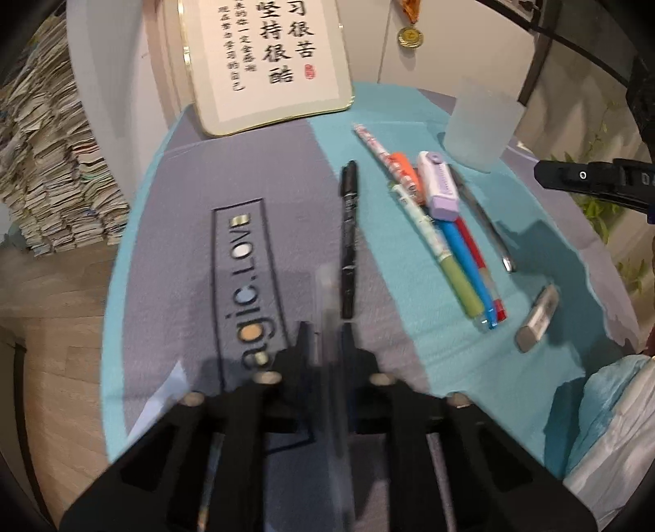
1. What's the camera's distance to the lilac correction tape near (440, 188)?
Close to 6.5 in.
2. What's the distance to the grey eraser near (536, 317) from the camera position?
4.9 in.
3. Could you estimate how far the silver pen near (489, 229) is from the camera?
The camera is 7.2 in from the silver pen near (489, 229).
4. Taking depth into account, what's the distance between the grey eraser near (536, 317) and the patterned pen near (379, 149)?
My estimate is 7.5 in.
5. Let me check the distance from the black marker near (348, 242) to the lilac correction tape near (440, 188).
Around 3.2 in, point to point.
6. Distance from camera to the patterned pen near (379, 149): does it exceed 20 in? Yes or no?
No
